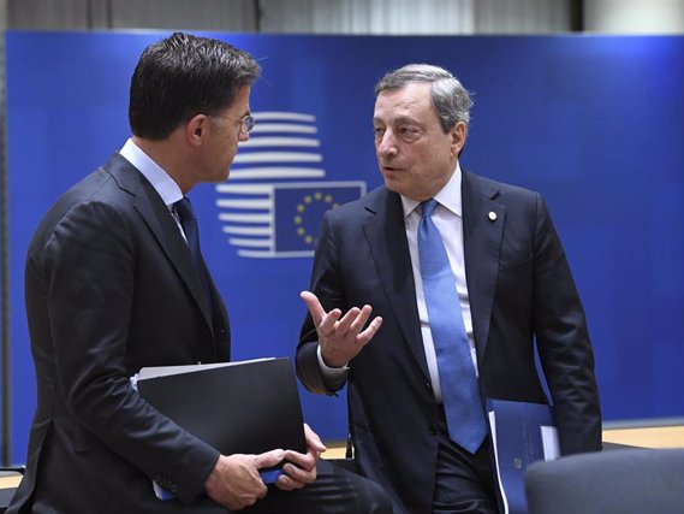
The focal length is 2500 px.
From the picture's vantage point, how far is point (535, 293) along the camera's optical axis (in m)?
6.57

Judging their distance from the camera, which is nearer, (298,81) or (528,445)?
(528,445)

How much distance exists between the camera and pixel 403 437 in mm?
6403

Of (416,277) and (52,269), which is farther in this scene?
(416,277)

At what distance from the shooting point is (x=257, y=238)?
12.3 m

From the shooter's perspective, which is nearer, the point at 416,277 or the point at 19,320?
the point at 416,277

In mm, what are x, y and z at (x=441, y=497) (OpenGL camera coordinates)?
(252, -608, -6329)

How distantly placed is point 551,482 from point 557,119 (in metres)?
9.09

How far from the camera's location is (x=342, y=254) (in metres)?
6.68

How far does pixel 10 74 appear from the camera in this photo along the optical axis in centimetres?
1163

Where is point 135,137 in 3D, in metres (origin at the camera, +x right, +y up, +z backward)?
(-0.46, 0.26, -5.57)

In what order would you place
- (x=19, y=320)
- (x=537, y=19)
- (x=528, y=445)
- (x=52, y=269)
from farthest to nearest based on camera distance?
(x=537, y=19) → (x=19, y=320) → (x=528, y=445) → (x=52, y=269)

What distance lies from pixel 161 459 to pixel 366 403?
159cm

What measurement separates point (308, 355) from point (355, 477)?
0.84 metres

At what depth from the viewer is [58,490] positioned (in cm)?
527

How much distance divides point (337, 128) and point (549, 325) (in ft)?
20.1

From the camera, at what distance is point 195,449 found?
5.06 metres

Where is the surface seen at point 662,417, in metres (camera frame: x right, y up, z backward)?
(1.73, -0.86, -13.51)

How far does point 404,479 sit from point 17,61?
5.69 metres

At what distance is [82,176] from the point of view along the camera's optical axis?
11.8 m

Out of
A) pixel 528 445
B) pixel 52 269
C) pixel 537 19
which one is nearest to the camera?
pixel 52 269

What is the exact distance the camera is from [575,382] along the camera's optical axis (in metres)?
6.45

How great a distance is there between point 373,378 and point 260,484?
4.56 ft
